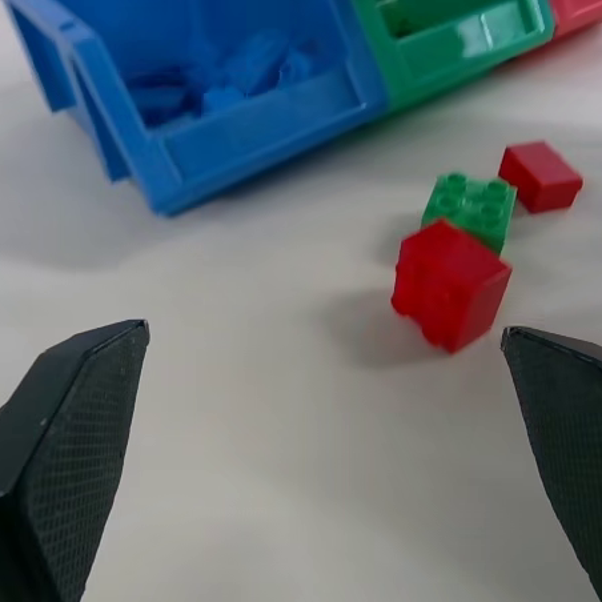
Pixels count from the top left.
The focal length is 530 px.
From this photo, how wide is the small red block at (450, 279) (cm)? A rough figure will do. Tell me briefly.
Edge to edge, the small red block at (450, 279) spans 4 centimetres.
